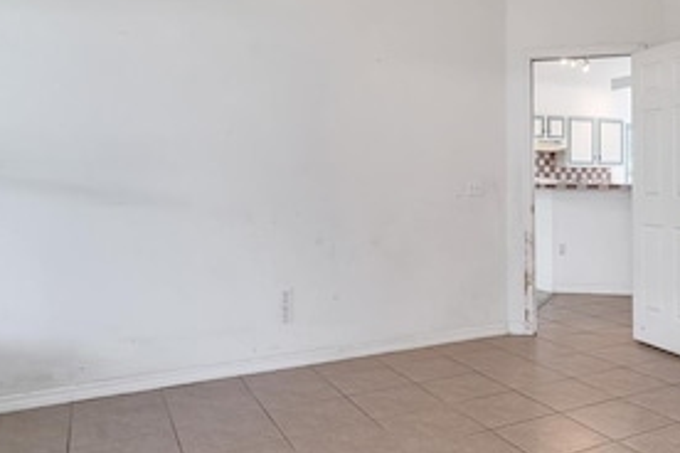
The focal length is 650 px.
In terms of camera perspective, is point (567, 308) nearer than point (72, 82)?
No

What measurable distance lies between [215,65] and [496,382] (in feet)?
7.99

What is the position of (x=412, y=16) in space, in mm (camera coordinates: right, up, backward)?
(507, 1442, -4376)

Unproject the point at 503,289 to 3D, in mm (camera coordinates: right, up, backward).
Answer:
(1218, -466, -4698)

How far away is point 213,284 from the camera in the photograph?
411cm

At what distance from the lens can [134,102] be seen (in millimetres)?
3902

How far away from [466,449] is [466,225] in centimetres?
202

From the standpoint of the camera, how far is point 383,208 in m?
4.39

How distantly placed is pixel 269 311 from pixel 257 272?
0.83ft

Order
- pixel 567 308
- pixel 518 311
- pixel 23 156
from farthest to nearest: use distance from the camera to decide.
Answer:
1. pixel 567 308
2. pixel 518 311
3. pixel 23 156

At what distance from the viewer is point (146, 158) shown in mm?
3946

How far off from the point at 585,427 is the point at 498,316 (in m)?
1.78

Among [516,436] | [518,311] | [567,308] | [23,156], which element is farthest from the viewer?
[567,308]

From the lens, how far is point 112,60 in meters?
3.85

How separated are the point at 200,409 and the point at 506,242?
88.9 inches

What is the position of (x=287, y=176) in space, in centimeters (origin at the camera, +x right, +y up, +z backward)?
(-28, 32, -419)

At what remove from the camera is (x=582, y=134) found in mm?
7559

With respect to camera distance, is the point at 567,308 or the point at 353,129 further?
the point at 567,308

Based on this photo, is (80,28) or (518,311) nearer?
(80,28)

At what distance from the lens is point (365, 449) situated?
2967 millimetres

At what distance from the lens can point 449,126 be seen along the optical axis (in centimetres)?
450

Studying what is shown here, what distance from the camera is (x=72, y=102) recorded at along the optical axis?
3.82 meters

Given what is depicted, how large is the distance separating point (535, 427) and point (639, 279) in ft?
5.82
